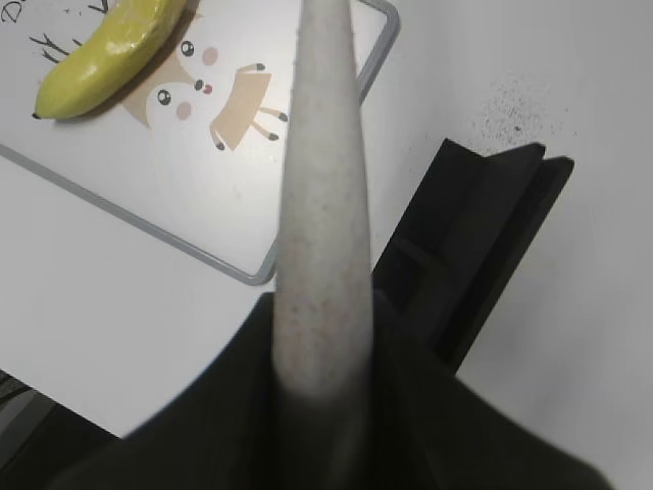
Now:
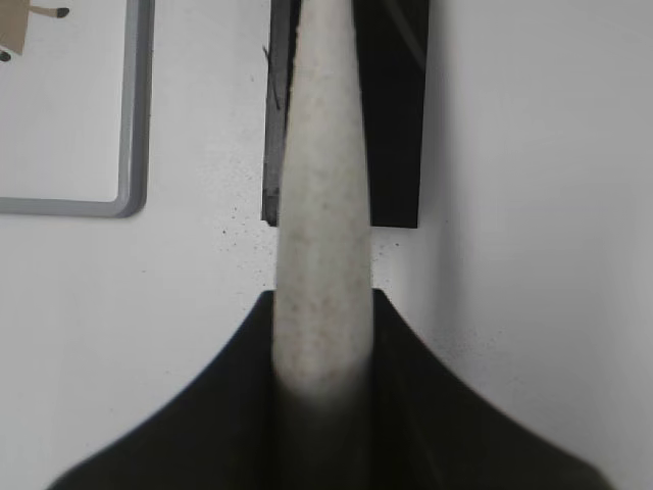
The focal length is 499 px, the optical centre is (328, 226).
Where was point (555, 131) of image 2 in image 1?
[554, 364]
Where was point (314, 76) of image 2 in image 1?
moved
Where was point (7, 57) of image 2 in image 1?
[222, 147]
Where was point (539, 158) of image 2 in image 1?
[535, 376]
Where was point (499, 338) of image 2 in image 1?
hidden
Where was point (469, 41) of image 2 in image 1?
[528, 283]
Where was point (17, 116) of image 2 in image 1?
[212, 189]
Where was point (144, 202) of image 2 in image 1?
[270, 281]
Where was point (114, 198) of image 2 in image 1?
[254, 272]
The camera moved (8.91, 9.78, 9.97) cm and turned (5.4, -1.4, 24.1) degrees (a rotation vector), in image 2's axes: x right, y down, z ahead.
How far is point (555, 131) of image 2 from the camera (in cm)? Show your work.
Match in image 1: (554, 364)
Lens distortion: small
Corrected for the turn = (554, 364) rotated by (-5.4, 1.4, -24.1) degrees = (622, 305)
Shift in y = 305 - 131 = 174 px
Pixels from centre = 305 - 226 = 79 px
Depth = (focal length × move down - pixels from centre × move ahead) / shift = (499 × 9.78 - 79 × 9.97) / 174 = (4880.22 - 787.63) / 174 = 4092.59 / 174 = 23.5 cm
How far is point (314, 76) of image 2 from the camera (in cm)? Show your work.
Match in image 1: it moved, so can't triangulate
Depth ≈ 9.3 cm
